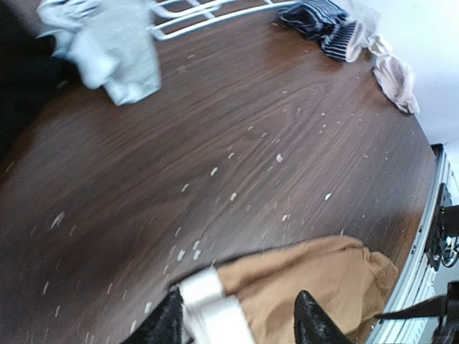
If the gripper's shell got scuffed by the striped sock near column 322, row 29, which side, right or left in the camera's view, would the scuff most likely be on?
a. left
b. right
b
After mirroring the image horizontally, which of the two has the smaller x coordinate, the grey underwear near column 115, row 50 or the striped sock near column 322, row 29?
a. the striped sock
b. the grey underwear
a
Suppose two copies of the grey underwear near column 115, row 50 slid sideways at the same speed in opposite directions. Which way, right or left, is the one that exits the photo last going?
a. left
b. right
b
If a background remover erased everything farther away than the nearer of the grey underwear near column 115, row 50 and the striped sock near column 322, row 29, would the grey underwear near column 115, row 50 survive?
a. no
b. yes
b
